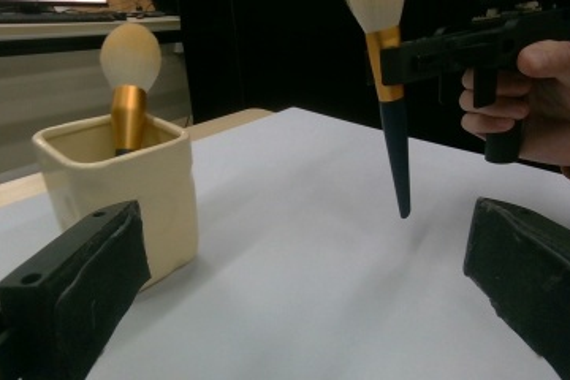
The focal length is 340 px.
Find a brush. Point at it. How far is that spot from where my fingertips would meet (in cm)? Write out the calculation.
Where the fingertips would meet: at (300, 212), depth ≈ 11.4 cm
Brush: at (129, 51), depth ≈ 23.8 cm
Ahead = object depth − fingertip depth = 23.8 − 11.4 = 12.4 cm
Right of the fingertips ≈ -10.9 cm
Down from the fingertips ≈ -10.4 cm
Straight-line distance = √(ahead² + right² + down²) = √(12.4² + (-10.9)² + (-10.4)²) = 19.5 cm
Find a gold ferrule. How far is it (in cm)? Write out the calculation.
Pixel: (129, 95)
Opposite edges: (111, 118), (144, 118)
Span in the image = 144 − 111 = 33 px
Actual span ≈ 2.3 cm
Depth = focal length × actual span ÷ span in the image = 340 × 2.3 ÷ 33 = 23.7 cm
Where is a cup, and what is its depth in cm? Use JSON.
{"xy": [94, 179], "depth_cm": 19.2}
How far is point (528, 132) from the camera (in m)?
0.269
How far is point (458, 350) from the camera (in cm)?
22.1
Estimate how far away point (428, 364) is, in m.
0.211
